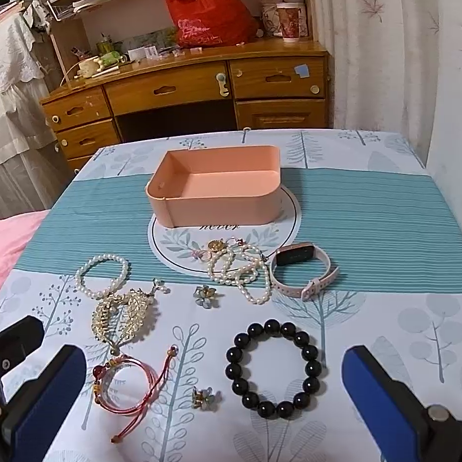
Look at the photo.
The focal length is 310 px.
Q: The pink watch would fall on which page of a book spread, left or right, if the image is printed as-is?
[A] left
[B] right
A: B
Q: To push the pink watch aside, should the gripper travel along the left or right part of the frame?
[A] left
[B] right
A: B
